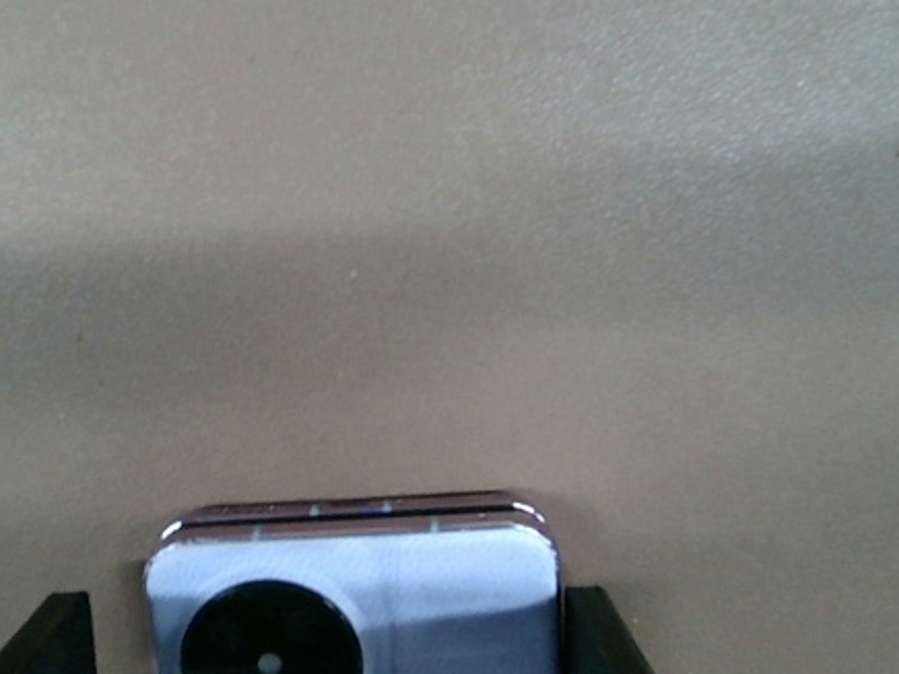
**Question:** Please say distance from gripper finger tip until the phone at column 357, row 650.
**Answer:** 0.026 meters

